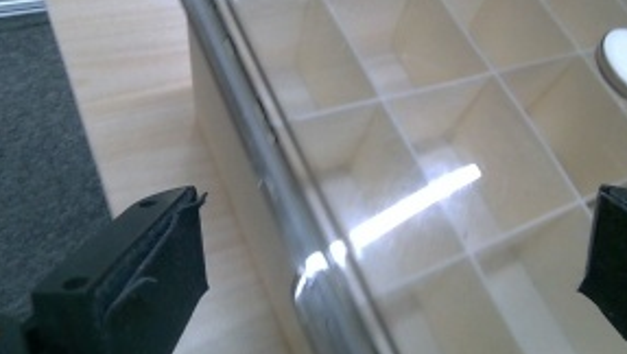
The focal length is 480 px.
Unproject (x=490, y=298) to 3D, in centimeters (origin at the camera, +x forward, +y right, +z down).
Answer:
(14.5, 5.6, 3.8)

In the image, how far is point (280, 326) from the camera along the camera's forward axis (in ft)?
0.577

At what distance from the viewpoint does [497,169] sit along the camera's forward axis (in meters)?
0.208

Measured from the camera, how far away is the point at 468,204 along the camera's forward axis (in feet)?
0.708

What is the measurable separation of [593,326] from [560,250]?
0.034 m

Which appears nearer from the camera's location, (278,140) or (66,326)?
(66,326)

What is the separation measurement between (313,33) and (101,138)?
9.8cm

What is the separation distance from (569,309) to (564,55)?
0.374ft

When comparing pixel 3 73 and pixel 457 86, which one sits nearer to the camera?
pixel 457 86

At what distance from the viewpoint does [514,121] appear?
19.1 cm

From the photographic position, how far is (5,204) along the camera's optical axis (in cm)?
81.8

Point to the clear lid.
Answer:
[455,123]

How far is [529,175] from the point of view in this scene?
191 mm

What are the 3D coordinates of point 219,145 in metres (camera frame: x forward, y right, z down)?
(0.184, -0.035, -0.012)

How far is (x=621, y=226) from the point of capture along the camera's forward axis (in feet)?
0.261

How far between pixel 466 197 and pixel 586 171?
68 millimetres

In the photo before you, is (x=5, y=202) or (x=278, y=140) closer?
(x=278, y=140)

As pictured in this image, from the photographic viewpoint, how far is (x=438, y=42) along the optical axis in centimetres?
22.0
